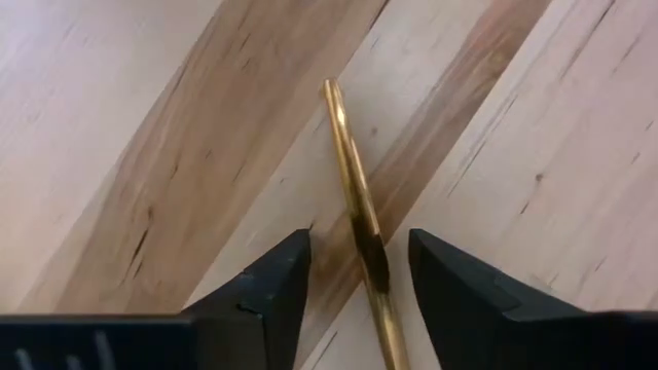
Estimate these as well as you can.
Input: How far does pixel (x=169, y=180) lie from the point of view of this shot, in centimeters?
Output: 9.9
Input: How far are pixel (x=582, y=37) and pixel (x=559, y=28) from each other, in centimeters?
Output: 0.8
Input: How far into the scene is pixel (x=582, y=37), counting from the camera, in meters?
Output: 0.100
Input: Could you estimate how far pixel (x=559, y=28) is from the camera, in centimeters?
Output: 10.0
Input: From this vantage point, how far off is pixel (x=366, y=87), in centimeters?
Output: 9.9
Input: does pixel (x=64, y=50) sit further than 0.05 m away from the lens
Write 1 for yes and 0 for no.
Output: 1
